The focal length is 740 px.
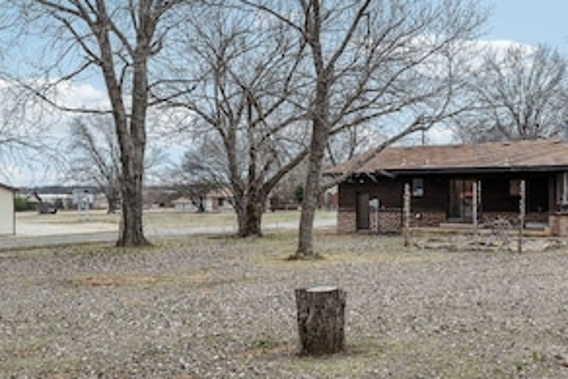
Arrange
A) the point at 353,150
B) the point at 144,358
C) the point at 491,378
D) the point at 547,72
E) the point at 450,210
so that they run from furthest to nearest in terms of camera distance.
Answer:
1. the point at 547,72
2. the point at 353,150
3. the point at 450,210
4. the point at 144,358
5. the point at 491,378

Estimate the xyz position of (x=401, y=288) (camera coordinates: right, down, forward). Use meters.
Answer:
(2.27, 1.91, 13.98)

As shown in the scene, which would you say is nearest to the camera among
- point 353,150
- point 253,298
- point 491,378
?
point 491,378

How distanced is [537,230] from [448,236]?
394 centimetres

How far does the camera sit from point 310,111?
21.5 metres

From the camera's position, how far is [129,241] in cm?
2622

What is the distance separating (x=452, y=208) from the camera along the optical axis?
104ft

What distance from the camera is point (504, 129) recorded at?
49327mm

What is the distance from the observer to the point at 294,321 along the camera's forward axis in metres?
10.9

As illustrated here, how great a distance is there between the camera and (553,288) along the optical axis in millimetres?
13132

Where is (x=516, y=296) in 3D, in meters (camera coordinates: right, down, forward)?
(4.02, 1.86, 12.35)

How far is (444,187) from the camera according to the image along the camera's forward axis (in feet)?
105

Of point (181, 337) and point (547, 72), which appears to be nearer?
point (181, 337)

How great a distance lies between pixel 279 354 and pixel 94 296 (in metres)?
6.91

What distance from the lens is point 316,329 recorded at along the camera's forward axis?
8537 millimetres

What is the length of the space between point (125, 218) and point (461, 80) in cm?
1261

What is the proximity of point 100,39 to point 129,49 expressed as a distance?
4.28 ft

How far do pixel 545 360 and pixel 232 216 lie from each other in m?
55.5

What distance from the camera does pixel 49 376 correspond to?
27.5ft

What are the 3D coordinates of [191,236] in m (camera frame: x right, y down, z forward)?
(-4.06, 2.12, 34.07)

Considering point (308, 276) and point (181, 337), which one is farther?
point (308, 276)

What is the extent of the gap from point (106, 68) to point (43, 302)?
12.8 meters

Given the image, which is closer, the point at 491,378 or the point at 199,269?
the point at 491,378
